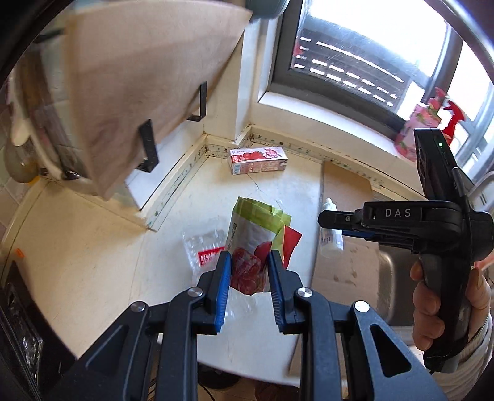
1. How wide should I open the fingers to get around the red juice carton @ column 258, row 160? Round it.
6 centimeters
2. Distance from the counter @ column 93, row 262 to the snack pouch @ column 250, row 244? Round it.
36 centimeters
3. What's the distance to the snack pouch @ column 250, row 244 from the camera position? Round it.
12 centimeters
